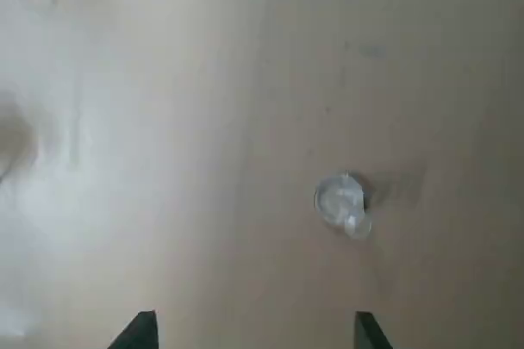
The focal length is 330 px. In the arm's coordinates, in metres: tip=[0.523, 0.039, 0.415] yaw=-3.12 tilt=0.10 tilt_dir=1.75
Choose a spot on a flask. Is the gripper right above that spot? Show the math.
Flask: pixel (341, 201)
Spot straight below the gripper: (268, 178)
Error right in the image ≈ 0.124 m
Error up in the image ≈ -0.043 m
Image right, in the arm's axes = (cos(yaw), sin(yaw)) = (cos(-3.12), sin(-3.12)) = (-1.000, -0.022)
Image up, in the arm's axes = (-sin(yaw), cos(yaw)) = (0.022, -1.000)
Move = error right · image right + error up · image up = 0.124 · (-1.000, -0.022) + (-0.043) · (0.022, -1.000) = (-0.125, 0.040) m
Goal = tip + move = (0.523, 0.039) + (-0.125, 0.040) = (0.398, 0.079) m
Distance to move = √((-0.125)² + 0.040²) = 0.131 m
Lined up (within 0.02 m)? 0.131 ≥ 0.02, so no
